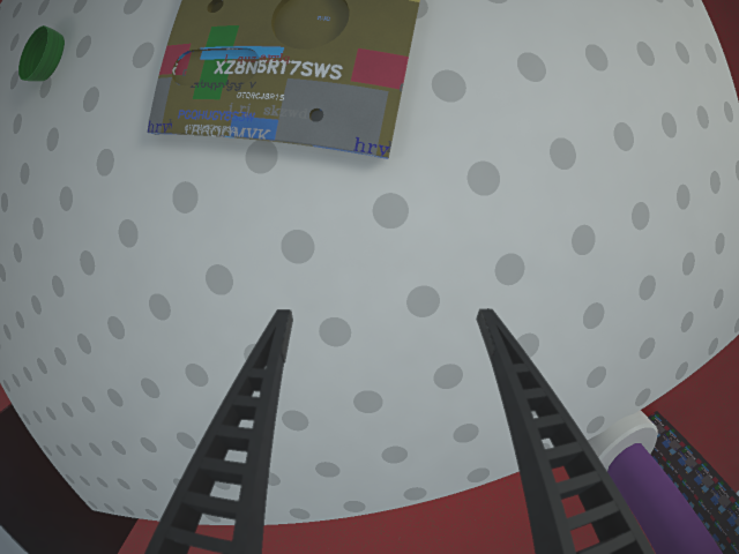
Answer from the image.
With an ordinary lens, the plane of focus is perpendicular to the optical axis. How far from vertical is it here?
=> 75 degrees
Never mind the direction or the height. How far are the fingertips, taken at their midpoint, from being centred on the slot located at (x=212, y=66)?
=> 16 centimetres
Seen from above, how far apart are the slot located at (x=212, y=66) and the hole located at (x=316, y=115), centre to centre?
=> 8 centimetres
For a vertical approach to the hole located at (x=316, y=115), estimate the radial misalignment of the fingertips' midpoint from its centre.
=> 9 centimetres
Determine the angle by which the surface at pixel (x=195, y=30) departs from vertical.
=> 90 degrees
